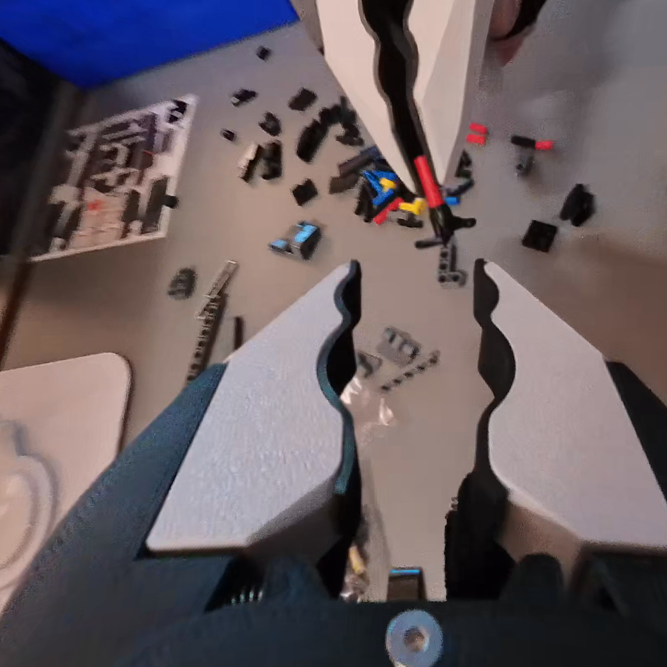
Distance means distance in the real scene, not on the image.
How far is it from the point at (235,22) over to the point at (349,492)? No need to be exact. Don't use digits.
nineteen inches
How far into the scene is the point at (349,492), counting from the camera? No need to be exact. Don't use digits.
three inches
depth from camera for the point at (235,22)
No need to be exact. Don't use digits.
seventeen inches
How far off is the point at (407,245) from the point at (2,15)? No need to be exact. Don't use digits.
seventeen inches
For this image, determine the depth of the point at (2,15). No need to be exact. Don't use digits.
eighteen inches
Tell me which of the point at (158,430) and the point at (407,245) is more distant from the lens.
the point at (407,245)
Given 2.9 inches, is the point at (297,341) nearer the camera than that? (yes/no)
no
What depth does the camera see the point at (281,326) at? No need to be exact. Don't use digits.
four inches
